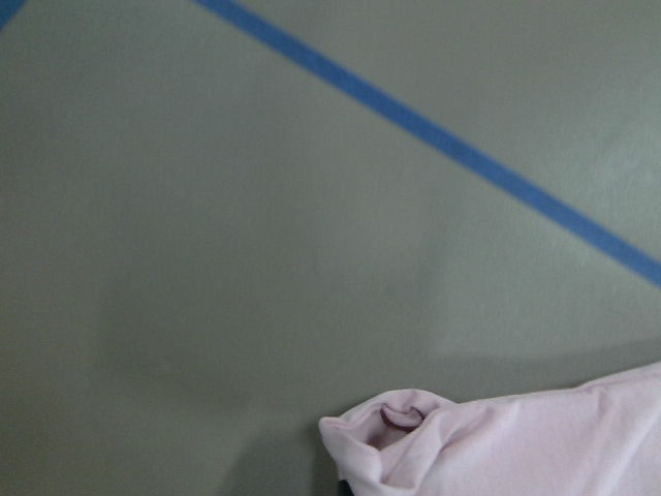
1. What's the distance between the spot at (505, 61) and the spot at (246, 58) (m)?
0.115m or so.
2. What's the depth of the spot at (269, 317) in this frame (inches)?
Close to 7.6in.
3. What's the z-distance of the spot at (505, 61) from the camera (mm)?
215mm.
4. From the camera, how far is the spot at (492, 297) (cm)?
20.1cm, roughly.
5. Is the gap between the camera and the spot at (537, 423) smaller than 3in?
No.
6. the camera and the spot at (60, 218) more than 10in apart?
No.
